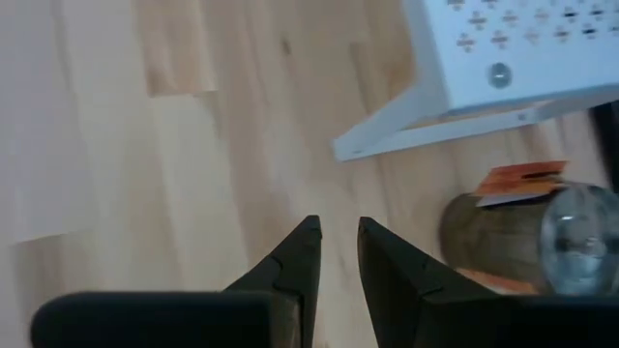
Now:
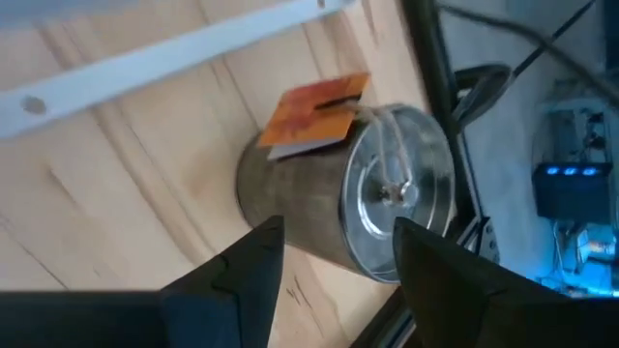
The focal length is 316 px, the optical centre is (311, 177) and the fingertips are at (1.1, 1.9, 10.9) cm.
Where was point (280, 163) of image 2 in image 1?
[487, 210]
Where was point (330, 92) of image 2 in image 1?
[534, 169]
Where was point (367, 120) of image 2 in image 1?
[564, 187]
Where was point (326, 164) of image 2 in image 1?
[528, 211]
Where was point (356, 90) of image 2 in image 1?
[555, 169]
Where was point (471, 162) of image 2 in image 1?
out of view
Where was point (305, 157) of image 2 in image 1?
[510, 206]
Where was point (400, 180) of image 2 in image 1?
[587, 235]
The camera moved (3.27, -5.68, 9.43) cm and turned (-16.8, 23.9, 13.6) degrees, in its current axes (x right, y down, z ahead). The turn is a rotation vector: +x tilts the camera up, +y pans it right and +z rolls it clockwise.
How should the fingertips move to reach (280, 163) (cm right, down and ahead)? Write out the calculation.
Same point in image 1: (487, 210)
Lens distortion: small
With the camera's turn undone = (487, 210) rotated by (16.8, -23.9, -13.6) degrees = (334, 94)
Shift in y = 94 - 163 = -69 px
Pixels from centre = 94 - 177 = -83 px
Depth = (focal length * move down - pixels from centre * move ahead) / shift = (316 * (-5.68) - (-83) * 9.43) / (-69) = (-1794.88 - (-782.69)) / (-69) = -1012.19 / (-69) = 14.7 cm
Right of the camera = (x - centre x) * depth / focal length = (280 - 311) * 14.7 / 316 = -1.4 cm
Down from the camera = (y - centre y) * depth / focal length = (163 - 177) * 14.7 / 316 = -0.7 cm
Offset = (right, down, depth) - fingertips = (-1.4, -0.7, 14.7) - (1.1, 1.9, 10.9) = (-2.5, -2.6, 3.8) cm
Would closing now pinch that exact spot? no
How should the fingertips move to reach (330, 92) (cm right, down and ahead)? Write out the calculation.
Same point in image 1: (534, 169)
Lens distortion: small
With the camera's turn undone = (534, 169) rotated by (16.8, -23.9, -13.6) degrees = (365, 49)
Shift in y = 49 - 92 = -43 px
Pixels from centre = 49 - 177 = -128 px
Depth = (focal length * move down - pixels from centre * move ahead) / shift = (316 * (-5.68) - (-128) * 9.43) / (-43) = (-1794.88 - (-1207.04)) / (-43) = -587.84 / (-43) = 13.7 cm
Right of the camera = (x - centre x) * depth / focal length = (330 - 311) * 13.7 / 316 = 0.8 cm
Down from the camera = (y - centre y) * depth / focal length = (92 - 177) * 13.7 / 316 = -3.7 cm
Offset = (right, down, depth) - fingertips = (0.8, -3.7, 13.7) - (1.1, 1.9, 10.9) = (-0.3, -5.6, 2.8) cm
Would closing now pinch that exact spot? no
